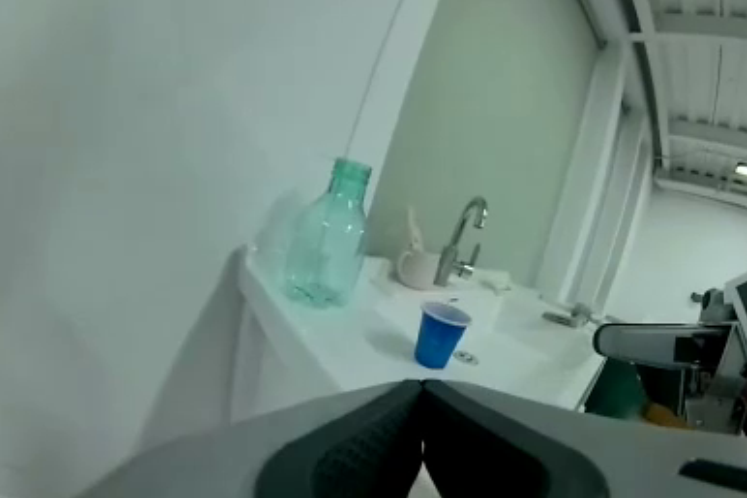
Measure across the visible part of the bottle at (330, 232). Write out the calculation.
True span ~ 11.4 cm
Endpoints: (296, 224), (364, 241)
Span in pixels = sqrt((364 - 296)**2 + (241 - 224)**2) = 70 px
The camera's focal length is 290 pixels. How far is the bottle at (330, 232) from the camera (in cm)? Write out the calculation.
Depth = focal length * true span / span in pixels = 290 * 11.4 / 70 = 47.2 cm
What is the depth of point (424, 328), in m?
0.377
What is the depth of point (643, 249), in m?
3.666
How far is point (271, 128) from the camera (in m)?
0.466
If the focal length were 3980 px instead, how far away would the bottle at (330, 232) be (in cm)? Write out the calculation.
Depth = focal length * true span / span in pixels = 3980 * 11.4 / 70 = 648.2 cm
